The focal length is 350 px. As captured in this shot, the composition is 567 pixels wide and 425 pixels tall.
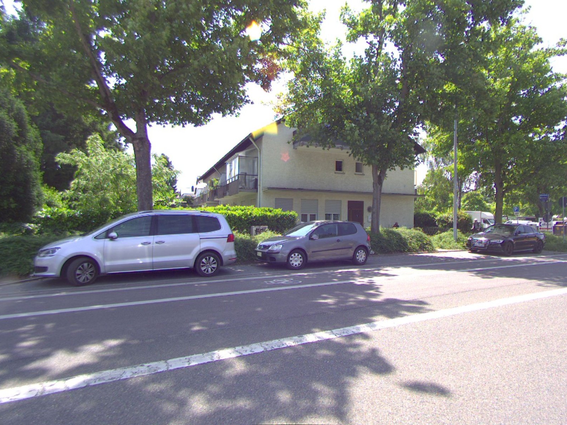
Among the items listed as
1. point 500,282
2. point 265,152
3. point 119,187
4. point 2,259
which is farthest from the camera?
point 265,152

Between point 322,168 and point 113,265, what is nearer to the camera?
point 113,265

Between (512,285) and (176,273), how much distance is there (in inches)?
320

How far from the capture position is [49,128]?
2427 cm

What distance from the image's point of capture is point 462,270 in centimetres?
981

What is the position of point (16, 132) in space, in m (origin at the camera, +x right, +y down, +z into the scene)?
(-10.14, -2.91, 13.62)

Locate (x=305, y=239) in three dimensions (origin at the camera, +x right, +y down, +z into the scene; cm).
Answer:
(69, 81, 1088)

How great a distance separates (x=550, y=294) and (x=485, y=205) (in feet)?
198

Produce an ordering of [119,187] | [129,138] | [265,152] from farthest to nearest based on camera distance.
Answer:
[265,152] → [119,187] → [129,138]

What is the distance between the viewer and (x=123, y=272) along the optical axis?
368 inches

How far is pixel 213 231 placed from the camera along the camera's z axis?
9484 mm

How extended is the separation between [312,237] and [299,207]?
12.3m

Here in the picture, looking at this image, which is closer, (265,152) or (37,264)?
(37,264)

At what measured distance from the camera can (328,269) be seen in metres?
10.2

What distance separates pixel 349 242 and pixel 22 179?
40.5 feet

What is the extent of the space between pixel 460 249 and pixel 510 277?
28.5 ft

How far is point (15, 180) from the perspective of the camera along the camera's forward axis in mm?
13301

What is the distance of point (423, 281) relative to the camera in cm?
791

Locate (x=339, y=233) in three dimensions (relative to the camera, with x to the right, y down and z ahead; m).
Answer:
(1.86, 0.67, 11.55)

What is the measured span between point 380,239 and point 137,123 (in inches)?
417

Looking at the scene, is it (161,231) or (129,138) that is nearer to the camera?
(161,231)

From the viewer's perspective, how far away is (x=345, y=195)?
80.0 feet

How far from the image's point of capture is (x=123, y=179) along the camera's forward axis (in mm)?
14923
